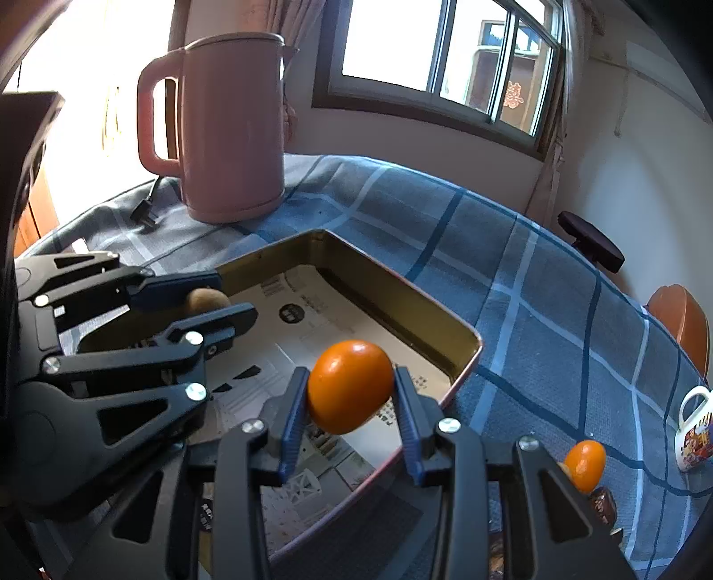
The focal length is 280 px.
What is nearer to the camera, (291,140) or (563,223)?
(291,140)

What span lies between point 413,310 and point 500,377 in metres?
0.087

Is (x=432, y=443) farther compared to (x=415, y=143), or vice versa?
(x=415, y=143)

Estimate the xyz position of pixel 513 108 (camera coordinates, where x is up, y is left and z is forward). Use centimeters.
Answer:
(139.4, -116.9, 128.0)

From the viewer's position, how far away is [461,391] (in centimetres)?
16.7

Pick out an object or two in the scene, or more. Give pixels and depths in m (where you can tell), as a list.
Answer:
- brown fruit (205,299): 0.123 m
- small orange fruit (585,464)

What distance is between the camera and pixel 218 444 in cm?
7.1

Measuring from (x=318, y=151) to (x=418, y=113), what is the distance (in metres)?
0.515

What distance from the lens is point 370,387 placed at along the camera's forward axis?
0.097 m

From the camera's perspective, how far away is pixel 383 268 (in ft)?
0.584

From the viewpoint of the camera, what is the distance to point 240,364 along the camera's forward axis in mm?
162

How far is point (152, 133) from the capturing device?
0.213 m

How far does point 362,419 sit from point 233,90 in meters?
0.310

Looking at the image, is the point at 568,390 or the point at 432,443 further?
the point at 568,390

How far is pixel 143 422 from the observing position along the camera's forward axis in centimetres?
6.3

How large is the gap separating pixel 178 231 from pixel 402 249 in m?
0.257

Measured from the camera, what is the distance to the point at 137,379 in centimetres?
7.2

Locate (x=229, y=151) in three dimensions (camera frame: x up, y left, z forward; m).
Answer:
(0.169, 0.129, 0.243)
